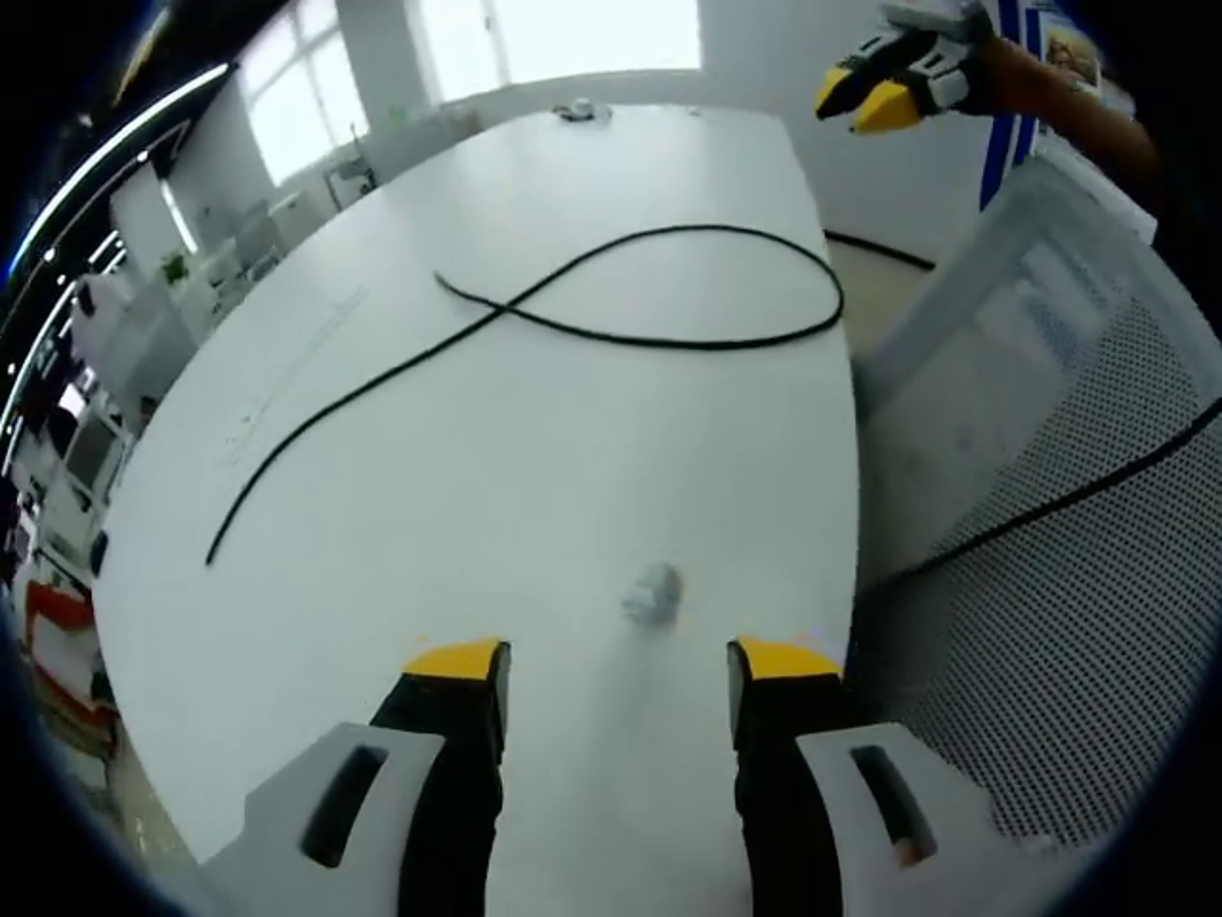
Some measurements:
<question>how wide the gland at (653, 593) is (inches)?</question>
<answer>1.3 inches</answer>
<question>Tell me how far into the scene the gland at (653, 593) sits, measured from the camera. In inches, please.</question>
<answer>7.7 inches</answer>
